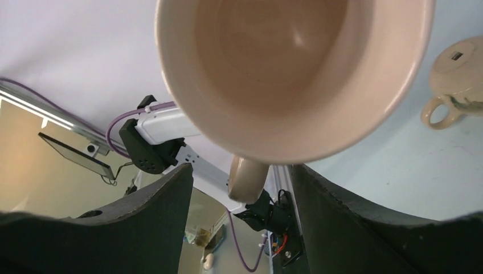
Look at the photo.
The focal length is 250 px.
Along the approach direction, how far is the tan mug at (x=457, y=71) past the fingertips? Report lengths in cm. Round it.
about 19 centimeters
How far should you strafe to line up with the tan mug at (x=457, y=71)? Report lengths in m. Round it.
0.28 meters right
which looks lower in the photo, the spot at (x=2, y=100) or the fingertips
the fingertips
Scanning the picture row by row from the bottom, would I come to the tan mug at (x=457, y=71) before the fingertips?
no
